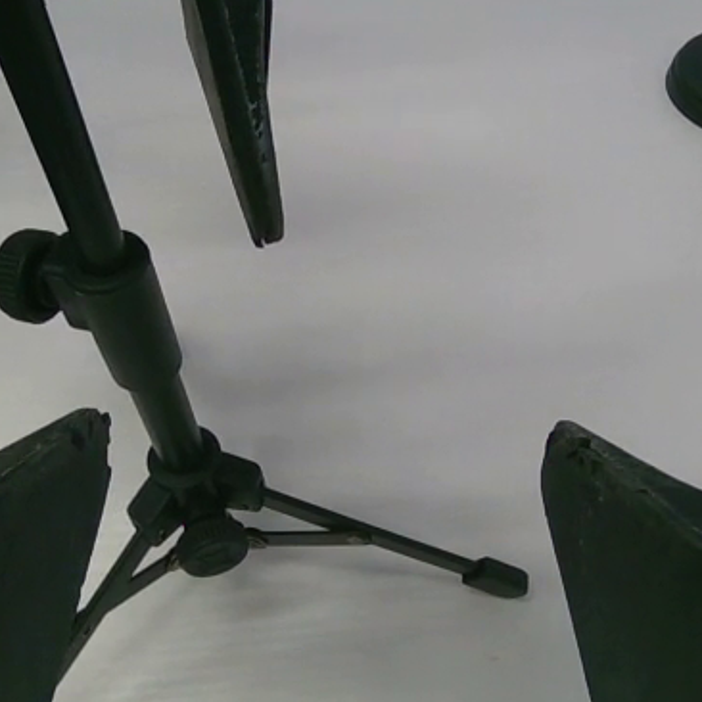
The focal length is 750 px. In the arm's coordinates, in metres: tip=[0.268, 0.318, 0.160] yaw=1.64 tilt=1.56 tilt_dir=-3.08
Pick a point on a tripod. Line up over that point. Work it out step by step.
Tripod: at (91, 275)
Going straight down, the gripper lands at: (325, 656)
Error right in the picture: about -0.051 m
Error up in the picture: about 0.034 m
Picture right, in the arm's axes = (cos(yaw), sin(yaw)) = (cos(1.64), sin(1.64)) = (-0.069, 0.998)
Picture up, in the arm's axes = (-sin(yaw), cos(yaw)) = (-0.998, -0.069)
Move = error right * picture right + error up * picture up = -0.051 * (-0.069, 0.998) + 0.034 * (-0.998, -0.069) = (-0.030, -0.053) m
Goal = tip + move = (0.268, 0.318) + (-0.030, -0.053) = (0.238, 0.265) m
Length of the move = sqrt((-0.030)^2 + (-0.053)^2) = 0.061 m
Lined up before the move (within 0.02 m)? 0.061 >= 0.02, so no
